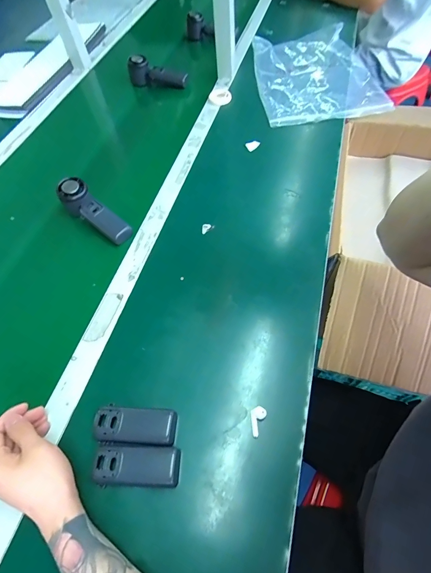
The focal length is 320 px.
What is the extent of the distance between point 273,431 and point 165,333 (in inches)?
7.89

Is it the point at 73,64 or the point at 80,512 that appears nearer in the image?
the point at 80,512

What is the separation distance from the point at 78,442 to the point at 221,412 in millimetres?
185

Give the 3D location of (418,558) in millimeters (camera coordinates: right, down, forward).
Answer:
(169, 229, 261)

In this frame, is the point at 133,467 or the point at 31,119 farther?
the point at 31,119

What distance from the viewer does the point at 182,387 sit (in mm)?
428

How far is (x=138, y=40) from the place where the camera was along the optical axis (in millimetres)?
1355

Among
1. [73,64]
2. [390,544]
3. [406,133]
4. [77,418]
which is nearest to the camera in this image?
[390,544]

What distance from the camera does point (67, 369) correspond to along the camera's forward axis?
0.455 metres

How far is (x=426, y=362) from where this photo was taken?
0.516m

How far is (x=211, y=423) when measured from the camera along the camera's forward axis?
1.336ft

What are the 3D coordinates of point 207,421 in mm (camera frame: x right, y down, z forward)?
(-11, 177, 408)

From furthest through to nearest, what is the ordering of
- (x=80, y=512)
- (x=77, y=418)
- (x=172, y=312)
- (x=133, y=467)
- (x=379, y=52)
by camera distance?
(x=379, y=52)
(x=172, y=312)
(x=77, y=418)
(x=133, y=467)
(x=80, y=512)

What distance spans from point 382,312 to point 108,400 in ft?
1.467

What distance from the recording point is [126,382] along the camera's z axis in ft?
1.445

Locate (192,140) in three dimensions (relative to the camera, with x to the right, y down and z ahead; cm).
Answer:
(-5.2, -32.7, 71.5)

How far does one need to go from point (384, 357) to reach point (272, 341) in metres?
0.216

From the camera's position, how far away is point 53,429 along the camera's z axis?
0.407 m

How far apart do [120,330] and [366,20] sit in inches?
53.15

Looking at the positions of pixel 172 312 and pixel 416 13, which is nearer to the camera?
pixel 172 312

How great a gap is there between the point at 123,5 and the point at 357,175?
3.612ft

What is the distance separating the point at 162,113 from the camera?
47.30 inches

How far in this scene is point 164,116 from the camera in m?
1.231
